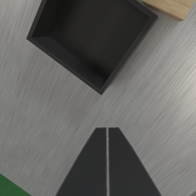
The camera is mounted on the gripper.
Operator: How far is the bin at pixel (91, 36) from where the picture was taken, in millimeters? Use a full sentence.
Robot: Looking through the camera, the bin at pixel (91, 36) is about 320 mm away.
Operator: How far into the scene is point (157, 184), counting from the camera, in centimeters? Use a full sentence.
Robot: Looking through the camera, point (157, 184) is about 38.3 cm away.
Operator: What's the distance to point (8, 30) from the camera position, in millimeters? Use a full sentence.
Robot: From where the picture was taken, point (8, 30) is about 371 mm away.
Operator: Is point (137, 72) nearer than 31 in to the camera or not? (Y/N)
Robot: Y
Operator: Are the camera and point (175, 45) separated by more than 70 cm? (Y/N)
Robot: N
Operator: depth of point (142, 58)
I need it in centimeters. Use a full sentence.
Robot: Point (142, 58) is at a depth of 30.8 cm.
